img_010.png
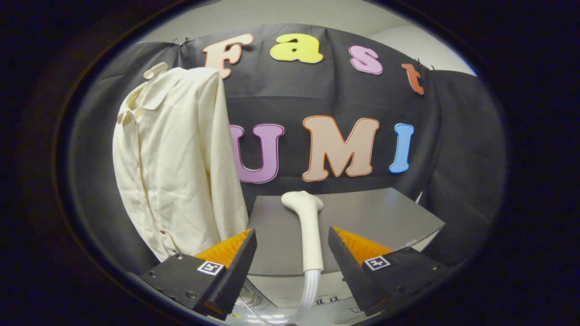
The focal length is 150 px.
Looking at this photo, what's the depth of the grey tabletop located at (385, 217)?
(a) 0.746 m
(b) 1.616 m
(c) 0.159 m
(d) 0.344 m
d
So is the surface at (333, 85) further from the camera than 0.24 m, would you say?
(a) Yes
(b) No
a
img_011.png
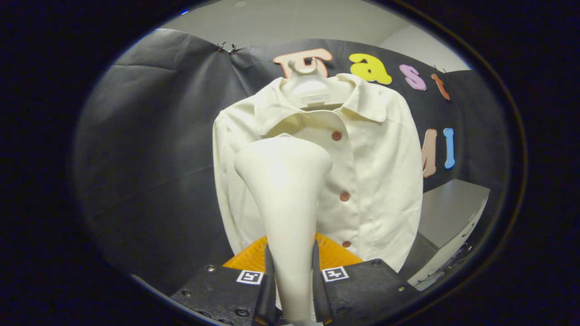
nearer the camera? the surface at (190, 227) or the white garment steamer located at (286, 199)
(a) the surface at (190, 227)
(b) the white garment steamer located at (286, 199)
b
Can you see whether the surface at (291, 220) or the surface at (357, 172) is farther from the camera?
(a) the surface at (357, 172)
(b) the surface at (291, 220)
a
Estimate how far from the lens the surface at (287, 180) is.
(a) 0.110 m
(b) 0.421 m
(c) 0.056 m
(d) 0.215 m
a
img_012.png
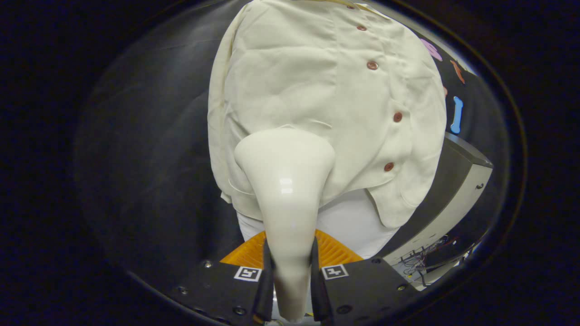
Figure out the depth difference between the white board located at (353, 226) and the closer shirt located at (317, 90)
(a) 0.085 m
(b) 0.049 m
a
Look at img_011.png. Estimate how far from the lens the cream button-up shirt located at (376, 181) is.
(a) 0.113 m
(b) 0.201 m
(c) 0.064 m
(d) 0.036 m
b
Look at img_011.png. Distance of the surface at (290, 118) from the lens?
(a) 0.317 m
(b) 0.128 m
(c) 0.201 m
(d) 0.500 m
c
